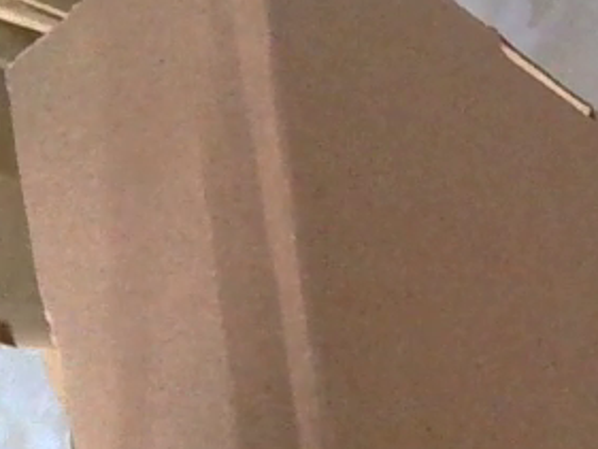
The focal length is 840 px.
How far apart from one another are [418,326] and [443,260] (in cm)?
1.1

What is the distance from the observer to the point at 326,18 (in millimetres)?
98

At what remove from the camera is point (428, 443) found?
87 millimetres

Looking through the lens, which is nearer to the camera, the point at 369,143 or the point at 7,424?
the point at 369,143

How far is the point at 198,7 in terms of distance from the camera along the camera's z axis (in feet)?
0.31

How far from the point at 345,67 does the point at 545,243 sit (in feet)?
0.15

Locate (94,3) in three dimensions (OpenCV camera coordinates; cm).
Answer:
(-2.4, -2.6, 10.8)

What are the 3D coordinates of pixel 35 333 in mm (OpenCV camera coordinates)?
(-43, 18, 147)

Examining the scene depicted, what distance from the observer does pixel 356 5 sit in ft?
0.34

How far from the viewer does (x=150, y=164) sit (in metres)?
0.10

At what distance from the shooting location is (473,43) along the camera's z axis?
0.415 feet

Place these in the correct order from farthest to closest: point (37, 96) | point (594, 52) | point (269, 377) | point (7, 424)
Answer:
point (7, 424)
point (594, 52)
point (37, 96)
point (269, 377)

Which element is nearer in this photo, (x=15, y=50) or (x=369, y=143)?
(x=369, y=143)

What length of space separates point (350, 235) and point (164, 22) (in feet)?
0.10

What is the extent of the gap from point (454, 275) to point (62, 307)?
0.158ft

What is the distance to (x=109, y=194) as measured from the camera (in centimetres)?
10.3

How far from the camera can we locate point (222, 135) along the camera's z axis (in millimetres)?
91

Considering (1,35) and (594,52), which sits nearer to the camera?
(1,35)

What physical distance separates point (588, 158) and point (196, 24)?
0.09 m

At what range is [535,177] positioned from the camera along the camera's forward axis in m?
0.13

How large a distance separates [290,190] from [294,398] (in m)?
0.02

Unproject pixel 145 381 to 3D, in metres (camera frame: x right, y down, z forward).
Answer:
(-0.017, 0.018, 0.096)

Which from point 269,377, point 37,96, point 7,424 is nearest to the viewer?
point 269,377
